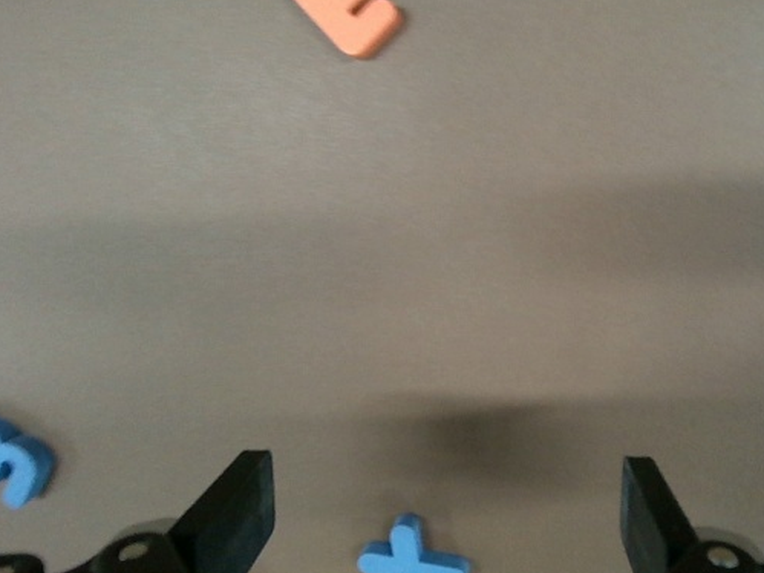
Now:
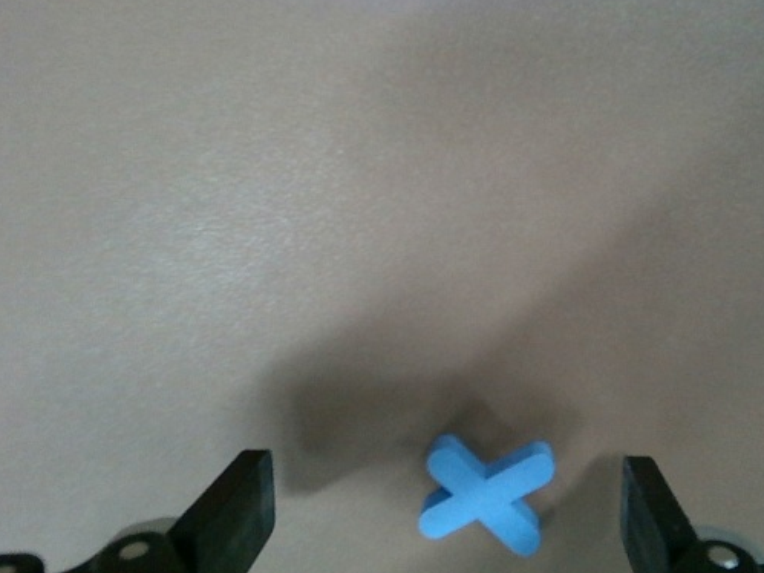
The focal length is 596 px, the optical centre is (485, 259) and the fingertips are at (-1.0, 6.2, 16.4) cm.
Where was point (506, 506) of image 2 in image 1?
out of view
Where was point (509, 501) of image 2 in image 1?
out of view
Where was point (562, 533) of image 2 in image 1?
out of view
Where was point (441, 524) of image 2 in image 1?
[373, 568]
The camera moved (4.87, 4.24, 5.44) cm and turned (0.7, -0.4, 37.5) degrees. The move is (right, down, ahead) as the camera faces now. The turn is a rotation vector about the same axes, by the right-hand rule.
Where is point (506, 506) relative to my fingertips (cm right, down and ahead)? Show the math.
Same point in image 1: out of view, so can't triangulate
Estimated depth ≈ 15.1 cm
Right of the camera = (x − centre x) × depth / focal length = (506 − 485) × 15.1 / 596 = 0.5 cm
Down from the camera = (y − centre y) × depth / focal length = (506 − 259) × 15.1 / 596 = 6.3 cm
Offset = (right, down, depth) − fingertips = (0.5, 6.3, 15.1) − (-1.0, 6.2, 16.4) = (1.5, 0.1, -1.3) cm
Between the fingers? yes
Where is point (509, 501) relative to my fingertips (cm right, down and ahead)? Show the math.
Same point in image 1: out of view, so can't triangulate
Estimated depth ≈ 15.0 cm
Right of the camera = (x − centre x) × depth / focal length = (509 − 485) × 15.0 / 596 = 0.6 cm
Down from the camera = (y − centre y) × depth / focal length = (501 − 259) × 15.0 / 596 = 6.1 cm
Offset = (right, down, depth) − fingertips = (0.6, 6.1, 15.0) − (-1.0, 6.2, 16.4) = (1.6, -0.1, -1.4) cm
Between the fingers? yes
